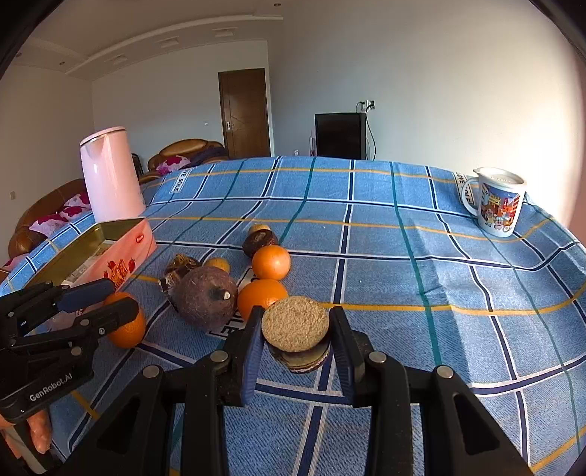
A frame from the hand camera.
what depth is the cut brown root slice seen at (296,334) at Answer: 9.5 cm
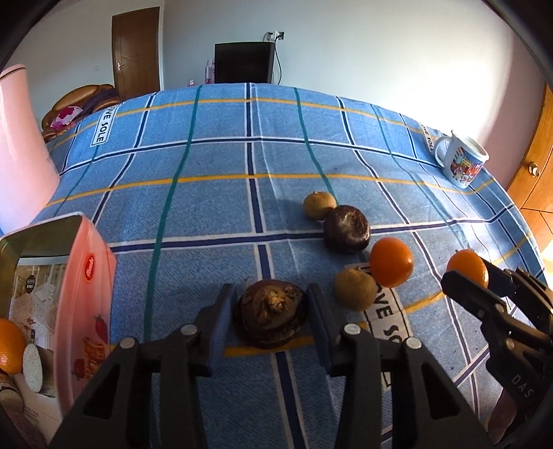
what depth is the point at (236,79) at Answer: 138.3 cm
